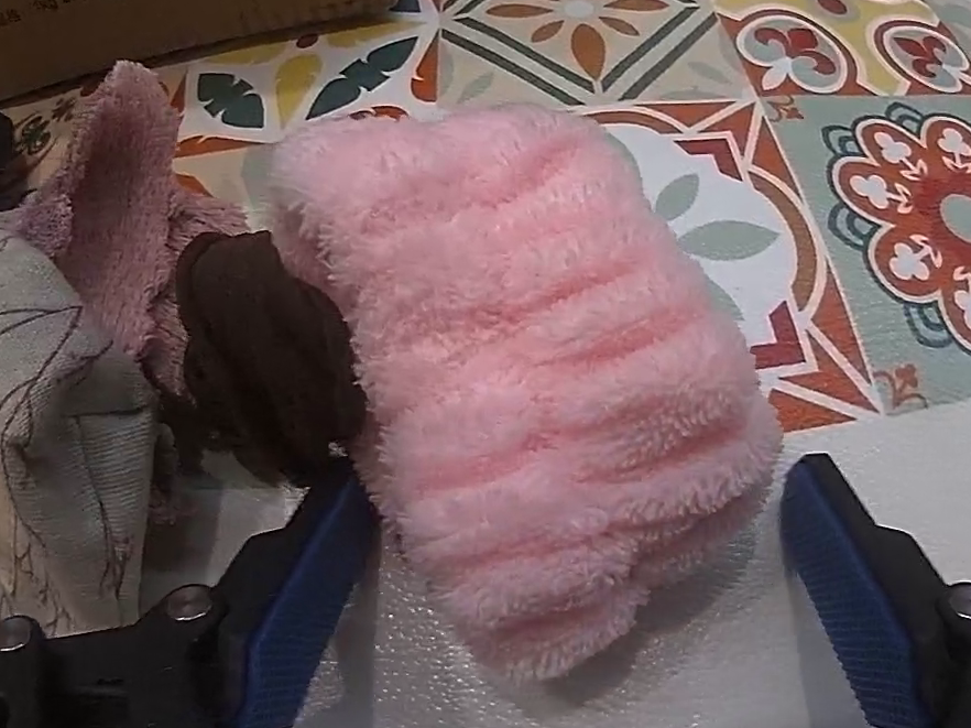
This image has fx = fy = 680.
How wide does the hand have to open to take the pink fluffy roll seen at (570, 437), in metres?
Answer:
0.056 m
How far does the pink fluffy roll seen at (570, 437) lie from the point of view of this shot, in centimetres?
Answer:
8.5 cm
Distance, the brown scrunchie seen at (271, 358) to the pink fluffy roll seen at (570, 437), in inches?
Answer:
1.8 in
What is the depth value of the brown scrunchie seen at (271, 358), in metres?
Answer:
0.091 m
